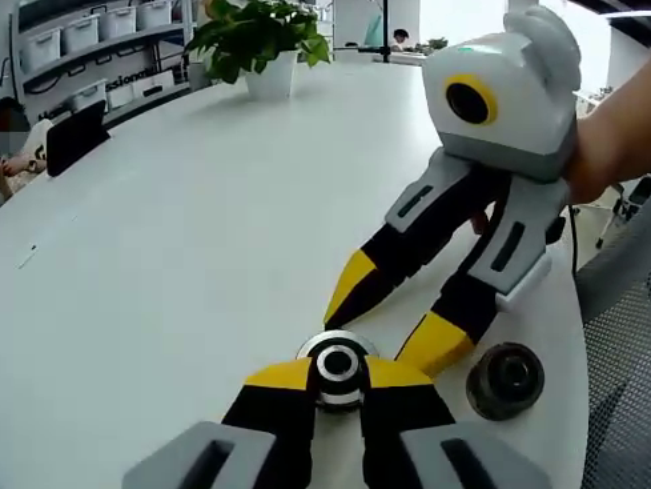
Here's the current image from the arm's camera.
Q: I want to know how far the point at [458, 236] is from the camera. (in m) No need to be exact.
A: 0.22 m
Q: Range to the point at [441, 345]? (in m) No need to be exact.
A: 0.11 m
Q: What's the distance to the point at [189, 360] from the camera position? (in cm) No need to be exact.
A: 15 cm
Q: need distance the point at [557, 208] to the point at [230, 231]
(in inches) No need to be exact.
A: 9 in
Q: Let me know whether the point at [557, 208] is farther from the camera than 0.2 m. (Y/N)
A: N
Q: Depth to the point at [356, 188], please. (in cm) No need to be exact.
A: 28 cm
